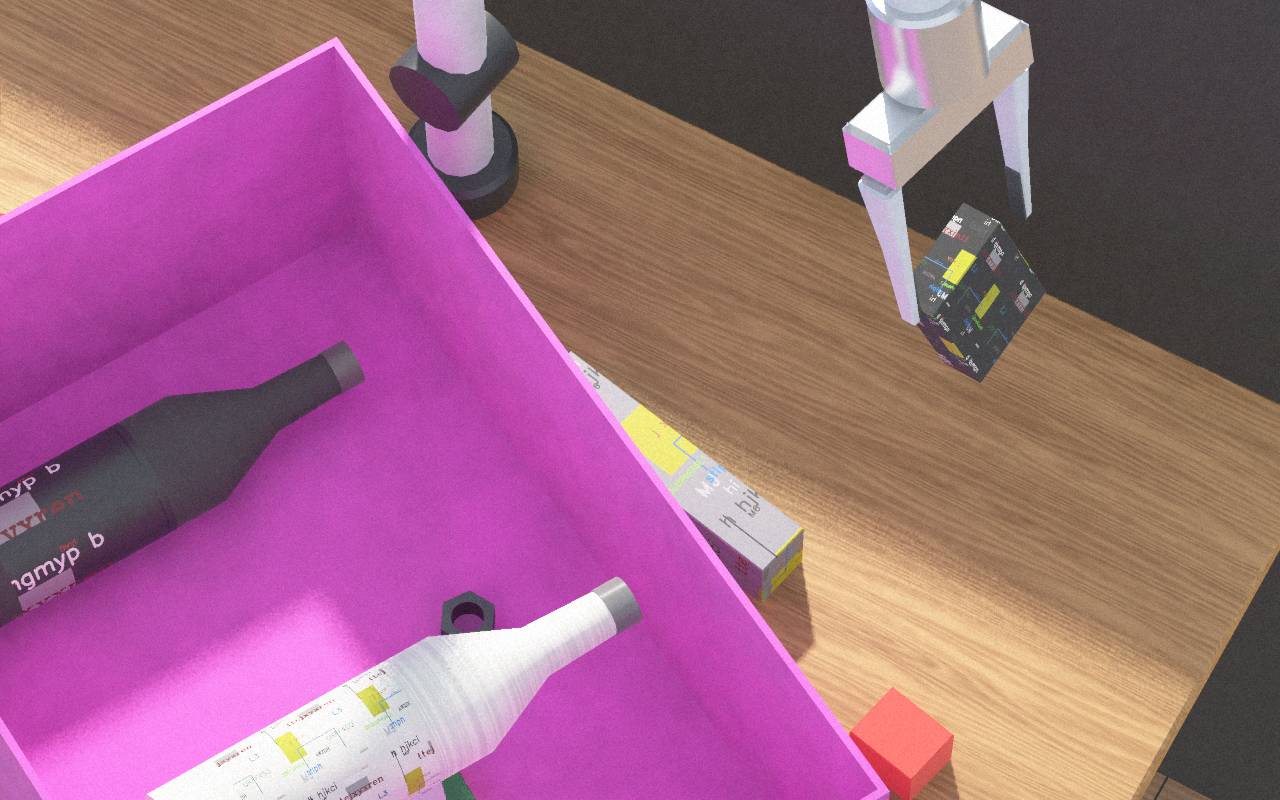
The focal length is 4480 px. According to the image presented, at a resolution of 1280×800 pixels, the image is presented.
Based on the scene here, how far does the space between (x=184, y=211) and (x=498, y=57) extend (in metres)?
0.221

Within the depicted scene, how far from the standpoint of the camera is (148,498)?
276.8cm

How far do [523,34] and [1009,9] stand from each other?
0.487m

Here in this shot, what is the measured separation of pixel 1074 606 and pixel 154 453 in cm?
58.1

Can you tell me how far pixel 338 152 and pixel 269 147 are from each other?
0.066 meters

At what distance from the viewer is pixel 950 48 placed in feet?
7.971

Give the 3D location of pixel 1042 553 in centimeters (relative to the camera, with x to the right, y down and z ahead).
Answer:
(25.3, 9.7, 282.2)

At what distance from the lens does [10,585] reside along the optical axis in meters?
2.745

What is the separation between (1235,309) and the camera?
10.071ft

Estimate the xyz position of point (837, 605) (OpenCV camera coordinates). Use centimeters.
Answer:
(12.4, 12.9, 280.5)

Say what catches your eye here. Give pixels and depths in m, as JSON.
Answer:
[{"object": "bottle", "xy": [409, 713], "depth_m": 2.529}, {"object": "box", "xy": [974, 292], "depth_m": 2.592}]

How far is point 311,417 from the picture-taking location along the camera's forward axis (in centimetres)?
286.8

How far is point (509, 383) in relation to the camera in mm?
2782

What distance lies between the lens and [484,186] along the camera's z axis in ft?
9.557

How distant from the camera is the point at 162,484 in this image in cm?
277.0
